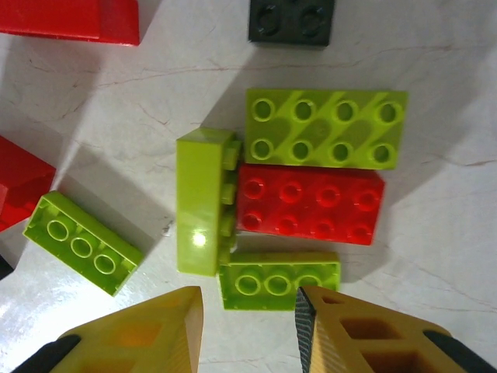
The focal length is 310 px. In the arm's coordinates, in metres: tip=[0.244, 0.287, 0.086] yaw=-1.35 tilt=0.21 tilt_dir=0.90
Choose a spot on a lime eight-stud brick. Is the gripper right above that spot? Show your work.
Lime eight-stud brick: pixel (326, 127)
Going straight down, the gripper lands at: (263, 232)
Gap right in the image ≈ 0.026 m
Gap up in the image ≈ 0.047 m
Image right, in the arm's axes = (cos(yaw), sin(yaw)) = (cos(-1.35), sin(-1.35)) = (0.219, -0.976)
Image up, in the arm's axes = (-sin(yaw), cos(yaw)) = (0.976, 0.219)
Move = gap right × image right + gap up × image up = 0.026 × (0.219, -0.976) + 0.047 × (0.976, 0.219) = (0.052, -0.015) m
New position = tip + move = (0.244, 0.287) + (0.052, -0.015) = (0.296, 0.272) m
Length of the move = √(0.052² + (-0.015)²) = 0.054 m
Lined up (within 0.02 m)? 0.054 ≥ 0.02, so no
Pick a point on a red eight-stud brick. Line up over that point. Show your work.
Red eight-stud brick: pixel (311, 203)
Going straight down, the gripper lands at: (263, 232)
Gap right in the image ≈ 0.022 m
Gap up in the image ≈ 0.015 m
Image right, in the arm's axes = (cos(yaw), sin(yaw)) = (cos(-1.35), sin(-1.35)) = (0.219, -0.976)
Image up, in the arm's axes = (-sin(yaw), cos(yaw)) = (0.976, 0.219)
Move = gap right × image right + gap up × image up = 0.022 × (0.219, -0.976) + 0.015 × (0.976, 0.219) = (0.019, -0.018) m
New position = tip + move = (0.244, 0.287) + (0.019, -0.018) = (0.263, 0.269) m
Length of the move = √(0.019² + (-0.018)²) = 0.026 m
Lined up to begin with (within 0.02 m)? 0.026 ≥ 0.02, so no
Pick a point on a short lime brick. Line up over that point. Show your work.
Short lime brick: pixel (279, 280)
Going straight down, the gripper lands at: (263, 232)
Gap right in the image ≈ 0.008 m
Gap up in the image ≈ -0.036 m
Image right, in the arm's axes = (cos(yaw), sin(yaw)) = (cos(-1.35), sin(-1.35)) = (0.219, -0.976)
Image up, in the arm's axes = (-sin(yaw), cos(yaw)) = (0.976, 0.219)
Move = gap right × image right + gap up × image up = 0.008 × (0.219, -0.976) + (-0.036) × (0.976, 0.219) = (-0.033, -0.016) m
New position = tip + move = (0.244, 0.287) + (-0.033, -0.016) = (0.211, 0.271) m
Length of the move = √((-0.033)² + (-0.016)²) = 0.037 m
Lined up to begin with (within 0.02 m)? 0.037 ≥ 0.02, so no
